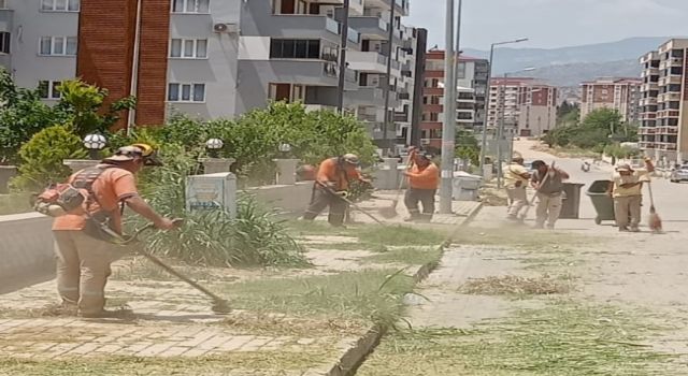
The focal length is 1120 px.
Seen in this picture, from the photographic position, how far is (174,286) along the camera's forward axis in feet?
37.7

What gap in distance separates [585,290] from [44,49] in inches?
1798

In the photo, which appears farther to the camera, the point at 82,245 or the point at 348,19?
the point at 348,19

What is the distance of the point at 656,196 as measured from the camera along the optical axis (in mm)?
48406

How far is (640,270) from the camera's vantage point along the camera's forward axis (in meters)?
15.8

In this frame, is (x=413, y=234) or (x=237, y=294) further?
(x=413, y=234)

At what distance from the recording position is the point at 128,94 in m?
51.7

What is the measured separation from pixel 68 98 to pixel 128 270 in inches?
636

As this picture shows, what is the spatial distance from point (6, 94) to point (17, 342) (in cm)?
2395

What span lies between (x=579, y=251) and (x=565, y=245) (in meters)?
1.31

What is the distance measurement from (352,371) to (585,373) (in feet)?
5.37

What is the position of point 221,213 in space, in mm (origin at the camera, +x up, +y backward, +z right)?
(-313, -13945, -1513)

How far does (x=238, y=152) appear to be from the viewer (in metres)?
27.5

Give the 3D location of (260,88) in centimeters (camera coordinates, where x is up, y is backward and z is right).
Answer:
(500, -5650, -419)

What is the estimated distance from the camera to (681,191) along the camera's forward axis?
184 ft

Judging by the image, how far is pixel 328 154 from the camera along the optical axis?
33812 millimetres

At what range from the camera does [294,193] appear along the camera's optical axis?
84.5 feet

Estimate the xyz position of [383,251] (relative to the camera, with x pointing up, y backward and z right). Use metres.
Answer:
(-0.94, -16.58, 0.58)

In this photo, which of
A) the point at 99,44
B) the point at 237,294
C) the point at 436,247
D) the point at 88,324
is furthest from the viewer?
the point at 99,44

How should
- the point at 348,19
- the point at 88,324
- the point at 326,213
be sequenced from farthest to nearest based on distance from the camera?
the point at 348,19 > the point at 326,213 > the point at 88,324

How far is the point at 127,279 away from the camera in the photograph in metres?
11.8

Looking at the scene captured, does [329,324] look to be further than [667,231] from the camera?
No

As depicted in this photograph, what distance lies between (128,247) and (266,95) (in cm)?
4822
